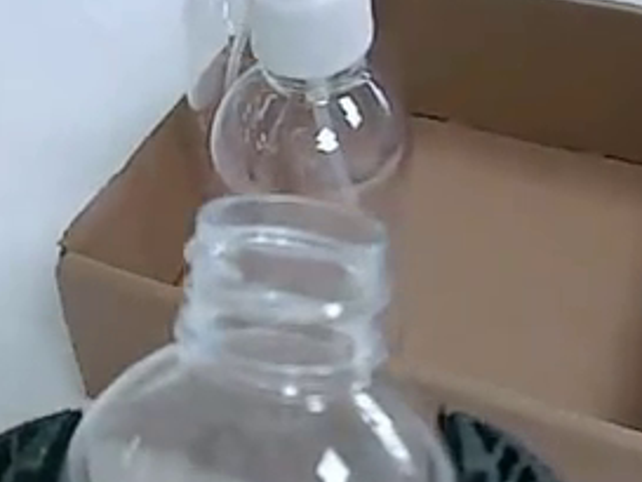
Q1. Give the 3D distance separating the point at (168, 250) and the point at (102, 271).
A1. About 5.6 cm.

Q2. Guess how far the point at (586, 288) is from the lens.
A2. About 32.6 cm.

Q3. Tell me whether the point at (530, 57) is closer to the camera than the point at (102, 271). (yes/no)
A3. No.

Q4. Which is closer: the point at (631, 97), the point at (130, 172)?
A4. The point at (130, 172).

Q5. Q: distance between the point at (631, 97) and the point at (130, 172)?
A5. About 15.7 cm.

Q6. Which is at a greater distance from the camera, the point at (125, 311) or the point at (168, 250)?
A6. The point at (168, 250).

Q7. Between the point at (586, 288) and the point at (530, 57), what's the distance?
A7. About 7.3 cm.

